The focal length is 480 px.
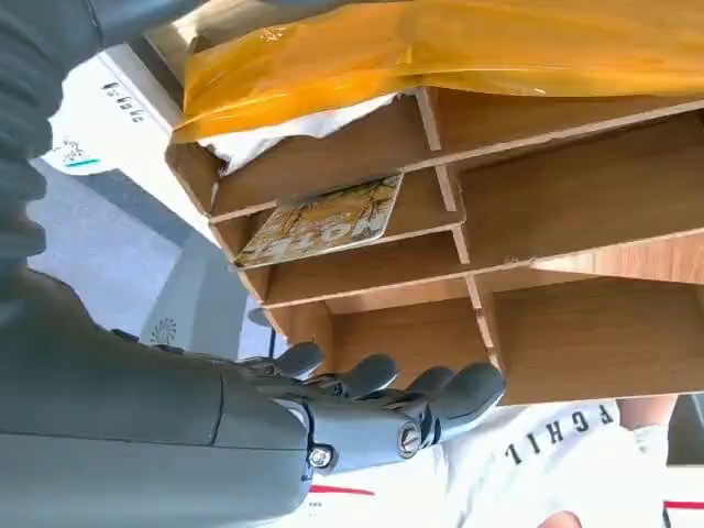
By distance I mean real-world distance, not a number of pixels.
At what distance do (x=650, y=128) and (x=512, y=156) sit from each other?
5.4cm

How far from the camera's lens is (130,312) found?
250.8 cm

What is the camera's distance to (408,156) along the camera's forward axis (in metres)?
0.170

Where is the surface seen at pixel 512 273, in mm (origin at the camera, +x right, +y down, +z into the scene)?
(84, 5, 248)

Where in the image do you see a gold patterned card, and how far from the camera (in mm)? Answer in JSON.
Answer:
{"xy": [322, 221], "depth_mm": 161}

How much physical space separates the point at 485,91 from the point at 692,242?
10.9 centimetres

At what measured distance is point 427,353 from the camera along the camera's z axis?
0.261 m

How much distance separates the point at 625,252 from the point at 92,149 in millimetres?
255

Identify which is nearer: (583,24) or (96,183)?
(583,24)

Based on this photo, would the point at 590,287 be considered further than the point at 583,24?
Yes

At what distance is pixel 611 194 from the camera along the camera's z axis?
0.596 feet

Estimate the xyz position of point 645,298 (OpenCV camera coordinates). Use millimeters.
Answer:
(146, 17, 232)

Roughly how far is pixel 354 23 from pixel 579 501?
31.40 inches

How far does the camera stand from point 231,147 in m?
0.193

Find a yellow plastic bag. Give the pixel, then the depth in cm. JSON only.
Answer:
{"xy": [468, 48], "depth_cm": 14.9}

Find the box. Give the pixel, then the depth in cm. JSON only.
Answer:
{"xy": [609, 329], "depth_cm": 23.1}

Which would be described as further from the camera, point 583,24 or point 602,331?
point 602,331

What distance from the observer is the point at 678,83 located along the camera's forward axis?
137 mm

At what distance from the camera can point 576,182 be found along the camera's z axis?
190 millimetres

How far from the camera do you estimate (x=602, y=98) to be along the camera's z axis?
15.0cm
